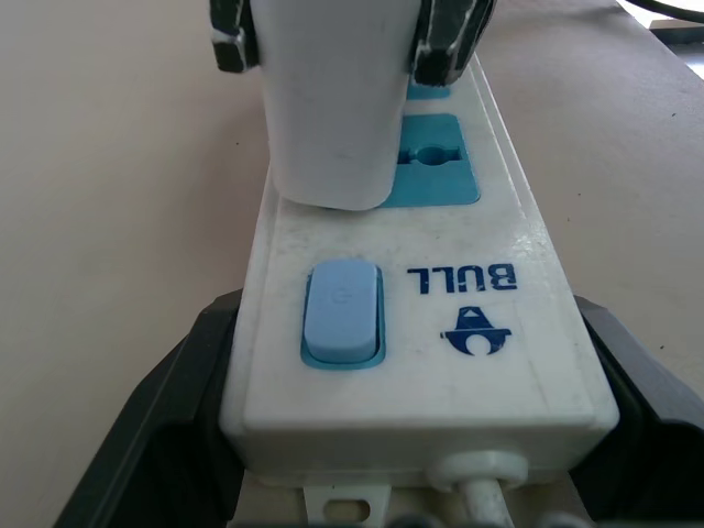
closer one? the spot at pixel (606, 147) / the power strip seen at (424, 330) power strip seen at (424, 330)
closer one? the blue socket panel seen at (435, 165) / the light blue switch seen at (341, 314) light blue switch
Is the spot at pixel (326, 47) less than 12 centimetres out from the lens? Yes.
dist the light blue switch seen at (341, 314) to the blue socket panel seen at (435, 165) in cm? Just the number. 4.4
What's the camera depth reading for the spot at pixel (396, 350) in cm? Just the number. 6.7
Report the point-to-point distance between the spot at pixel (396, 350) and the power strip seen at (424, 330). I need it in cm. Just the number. 0.6
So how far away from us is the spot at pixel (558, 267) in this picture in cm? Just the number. 7.7
